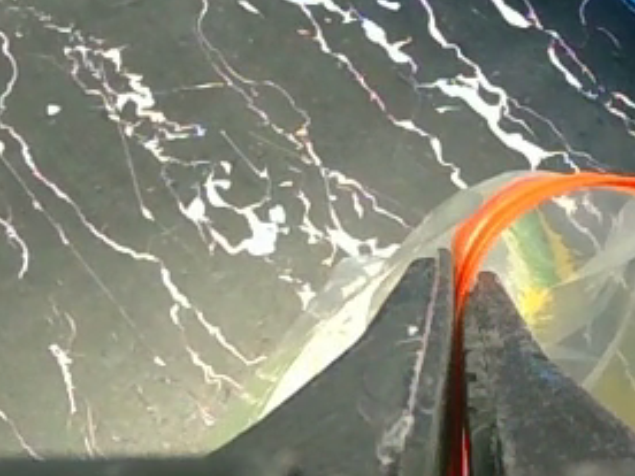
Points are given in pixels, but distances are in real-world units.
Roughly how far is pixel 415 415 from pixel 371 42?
1.315 feet

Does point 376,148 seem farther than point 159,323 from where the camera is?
Yes

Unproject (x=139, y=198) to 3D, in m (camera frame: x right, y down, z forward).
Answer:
(-0.072, -0.017, 0.427)

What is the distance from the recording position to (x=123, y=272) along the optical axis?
414mm

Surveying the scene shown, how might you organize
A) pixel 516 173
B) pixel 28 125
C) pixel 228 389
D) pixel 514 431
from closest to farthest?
pixel 514 431
pixel 228 389
pixel 28 125
pixel 516 173

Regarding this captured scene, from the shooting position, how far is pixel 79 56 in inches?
17.64

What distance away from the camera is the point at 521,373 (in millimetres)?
100

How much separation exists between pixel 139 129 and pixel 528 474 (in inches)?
15.02

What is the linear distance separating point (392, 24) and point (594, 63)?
10.8 cm

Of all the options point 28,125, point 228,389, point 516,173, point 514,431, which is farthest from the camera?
point 516,173

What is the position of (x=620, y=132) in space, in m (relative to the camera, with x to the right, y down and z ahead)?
(0.153, -0.053, 0.484)

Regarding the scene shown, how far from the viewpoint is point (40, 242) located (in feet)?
1.356

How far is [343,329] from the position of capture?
0.421 m

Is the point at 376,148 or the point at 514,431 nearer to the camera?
the point at 514,431

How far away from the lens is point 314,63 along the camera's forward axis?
1.534 ft

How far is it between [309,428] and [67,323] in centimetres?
32.7

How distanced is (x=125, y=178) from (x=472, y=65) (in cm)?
17.4

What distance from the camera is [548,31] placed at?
0.500m

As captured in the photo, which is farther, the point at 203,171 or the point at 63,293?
the point at 203,171

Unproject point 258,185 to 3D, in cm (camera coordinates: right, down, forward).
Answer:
(-2.4, -2.3, 43.9)

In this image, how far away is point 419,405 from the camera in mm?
97

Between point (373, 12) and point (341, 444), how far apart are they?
42.1 centimetres

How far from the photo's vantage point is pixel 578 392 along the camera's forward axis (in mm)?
93
